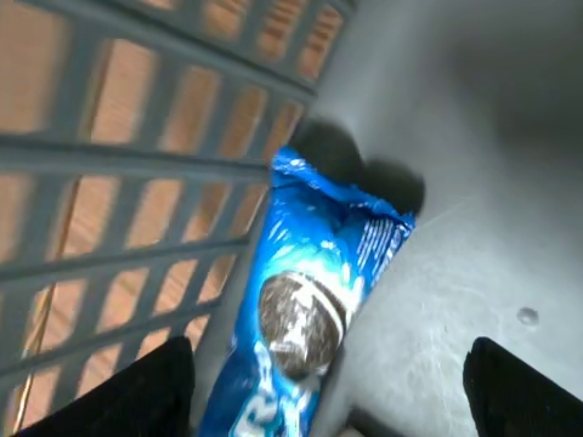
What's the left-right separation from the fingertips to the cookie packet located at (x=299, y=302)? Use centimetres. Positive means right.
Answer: -1.0
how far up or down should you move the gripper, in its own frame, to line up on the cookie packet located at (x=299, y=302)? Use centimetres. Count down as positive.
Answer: 2.8
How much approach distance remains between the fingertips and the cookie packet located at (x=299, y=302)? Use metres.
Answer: 0.056
